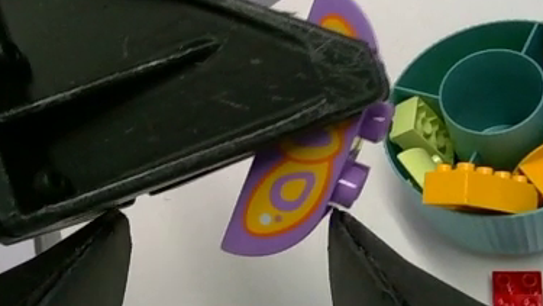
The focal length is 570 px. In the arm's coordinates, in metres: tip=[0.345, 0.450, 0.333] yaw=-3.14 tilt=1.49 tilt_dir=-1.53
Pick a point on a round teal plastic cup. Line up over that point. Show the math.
Round teal plastic cup: pixel (494, 90)
Spot straight below the gripper: (228, 224)
Gap right in the picture ≈ 0.085 m
Gap up in the picture ≈ 0.182 m
Picture right, in the arm's axes = (cos(yaw), sin(yaw)) = (cos(-3.14), sin(-3.14)) = (-1.000, -0.002)
Picture up, in the arm's axes = (-sin(yaw), cos(yaw)) = (0.002, -1.000)
Move = gap right · picture right + gap up · picture up = 0.085 · (-1.000, -0.002) + 0.182 · (0.002, -1.000) = (-0.085, -0.182) m
Goal = tip + move = (0.345, 0.450) + (-0.085, -0.182) = (0.260, 0.268) m
Length of the move = √((-0.085)² + (-0.182)²) = 0.201 m
Already lined up (within 0.02 m)? 0.201 ≥ 0.02, so no
